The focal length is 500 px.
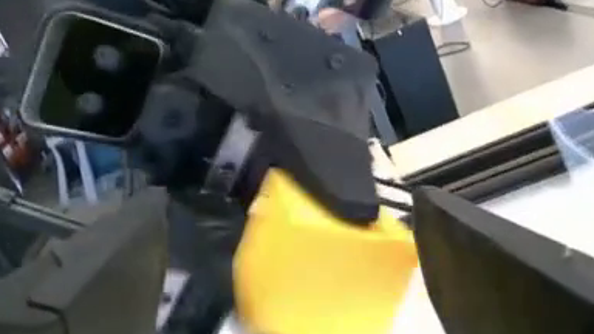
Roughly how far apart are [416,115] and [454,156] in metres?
1.731

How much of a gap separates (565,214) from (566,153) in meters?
0.055

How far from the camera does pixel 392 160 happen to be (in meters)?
0.653

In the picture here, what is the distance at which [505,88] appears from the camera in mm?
2530

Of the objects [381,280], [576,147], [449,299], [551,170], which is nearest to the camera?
[449,299]

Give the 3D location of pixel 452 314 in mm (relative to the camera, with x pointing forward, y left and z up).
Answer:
(95, -27, -26)

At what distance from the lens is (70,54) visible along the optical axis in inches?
6.13

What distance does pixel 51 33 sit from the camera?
0.151 meters

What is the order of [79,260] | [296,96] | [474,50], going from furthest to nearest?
[474,50]
[296,96]
[79,260]

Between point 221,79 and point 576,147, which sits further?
point 576,147

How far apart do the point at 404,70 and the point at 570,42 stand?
3.645ft

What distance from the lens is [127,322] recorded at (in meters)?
0.076

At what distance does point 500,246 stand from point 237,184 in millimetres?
99

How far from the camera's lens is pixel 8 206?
19.55 inches

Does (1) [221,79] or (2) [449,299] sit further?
(1) [221,79]

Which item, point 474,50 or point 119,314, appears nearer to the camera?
point 119,314

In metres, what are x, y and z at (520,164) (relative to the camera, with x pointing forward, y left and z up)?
(0.522, -0.219, 0.004)

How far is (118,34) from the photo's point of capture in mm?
161

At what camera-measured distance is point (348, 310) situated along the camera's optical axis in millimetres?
120

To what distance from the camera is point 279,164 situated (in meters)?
0.131

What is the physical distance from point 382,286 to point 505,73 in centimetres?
282.3

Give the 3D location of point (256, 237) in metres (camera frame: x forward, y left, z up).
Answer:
(0.118, 0.010, -0.016)

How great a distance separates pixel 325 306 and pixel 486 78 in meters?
2.835
